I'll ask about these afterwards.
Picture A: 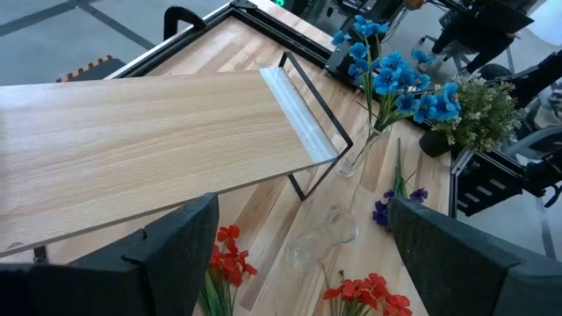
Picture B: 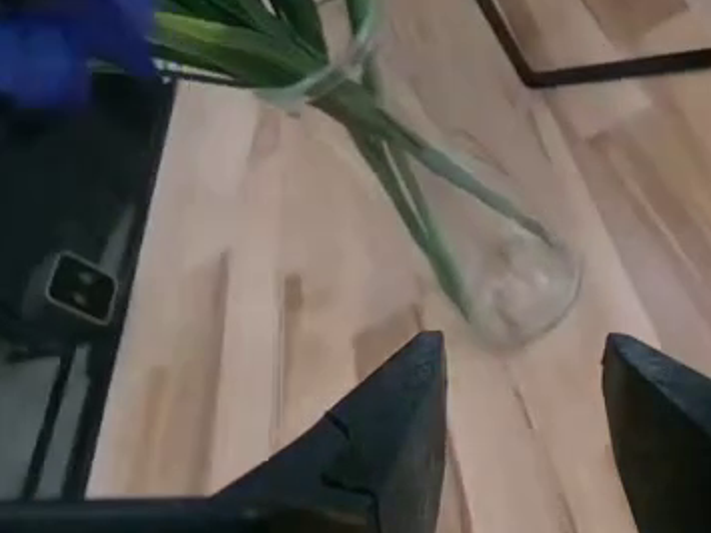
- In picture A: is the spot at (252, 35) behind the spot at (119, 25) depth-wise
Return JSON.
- {"answer": false}
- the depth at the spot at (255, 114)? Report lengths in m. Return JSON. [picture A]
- {"answer_m": 0.417}
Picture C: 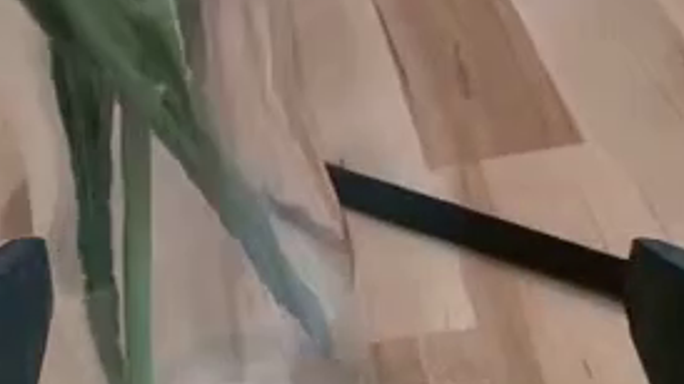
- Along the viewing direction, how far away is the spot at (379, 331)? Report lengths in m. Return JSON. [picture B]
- {"answer_m": 0.315}
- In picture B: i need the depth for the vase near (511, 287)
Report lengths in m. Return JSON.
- {"answer_m": 0.278}
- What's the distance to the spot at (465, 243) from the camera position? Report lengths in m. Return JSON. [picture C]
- {"answer_m": 0.204}
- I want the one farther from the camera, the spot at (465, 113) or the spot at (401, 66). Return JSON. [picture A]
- {"answer": "spot at (465, 113)"}
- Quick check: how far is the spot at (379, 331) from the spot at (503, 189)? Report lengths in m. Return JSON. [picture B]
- {"answer_m": 0.092}
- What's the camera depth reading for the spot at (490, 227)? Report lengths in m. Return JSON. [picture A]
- {"answer_m": 1.825}
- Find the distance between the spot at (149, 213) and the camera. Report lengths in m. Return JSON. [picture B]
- {"answer_m": 0.542}
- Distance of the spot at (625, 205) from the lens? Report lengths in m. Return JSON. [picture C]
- {"answer_m": 0.211}
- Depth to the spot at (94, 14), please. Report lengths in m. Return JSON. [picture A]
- {"answer_m": 1.780}
